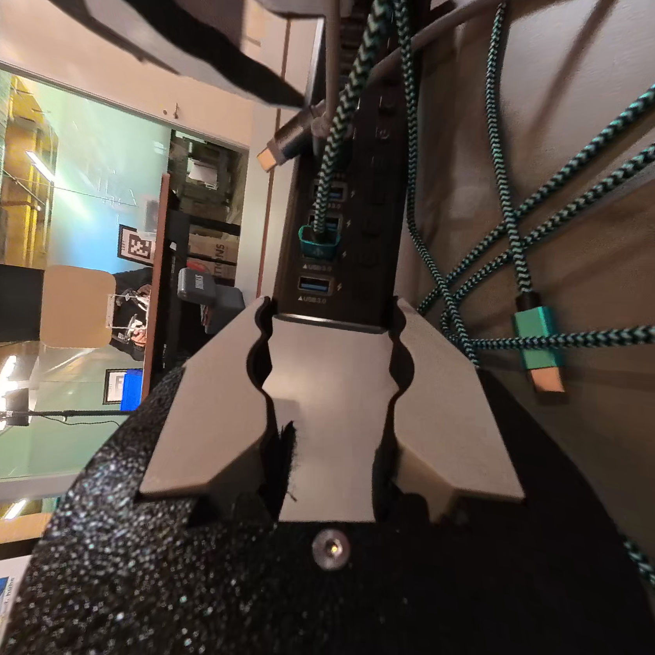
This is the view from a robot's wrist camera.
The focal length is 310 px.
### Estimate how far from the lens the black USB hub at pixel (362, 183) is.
0.130 m

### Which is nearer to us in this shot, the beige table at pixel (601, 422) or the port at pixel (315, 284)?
The beige table

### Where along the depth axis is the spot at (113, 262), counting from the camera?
3.272 m

